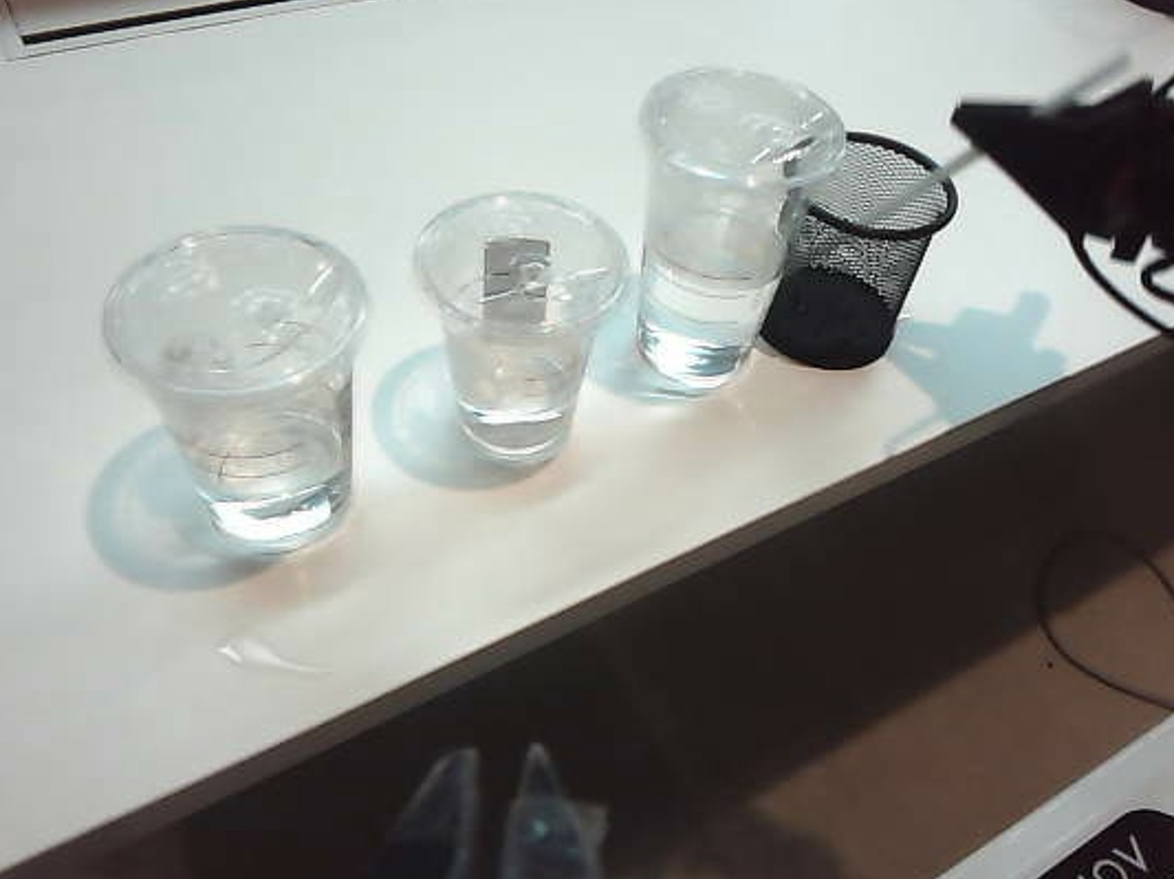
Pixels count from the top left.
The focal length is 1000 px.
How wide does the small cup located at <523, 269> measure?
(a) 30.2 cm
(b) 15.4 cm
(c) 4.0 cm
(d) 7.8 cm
(d) 7.8 cm
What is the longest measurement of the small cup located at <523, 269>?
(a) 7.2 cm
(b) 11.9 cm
(b) 11.9 cm
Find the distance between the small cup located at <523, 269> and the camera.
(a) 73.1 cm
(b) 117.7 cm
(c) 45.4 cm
(c) 45.4 cm
